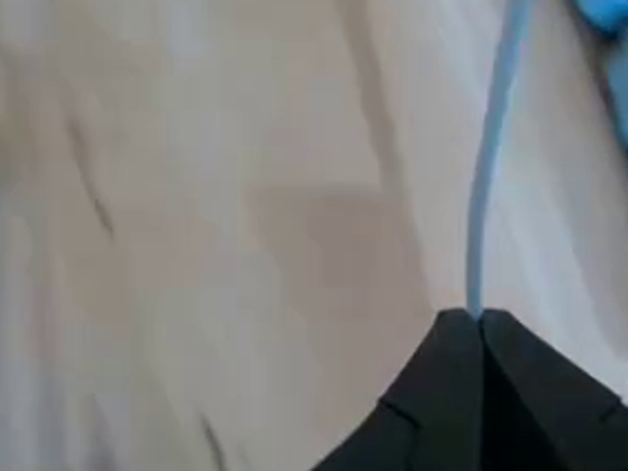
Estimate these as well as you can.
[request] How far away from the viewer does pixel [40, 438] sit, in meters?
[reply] 0.137 meters or so.
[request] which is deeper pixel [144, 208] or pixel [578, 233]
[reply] My answer is pixel [578, 233].
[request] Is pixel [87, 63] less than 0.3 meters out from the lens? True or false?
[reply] true
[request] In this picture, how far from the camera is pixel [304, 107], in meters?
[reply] Looks like 0.196 meters.
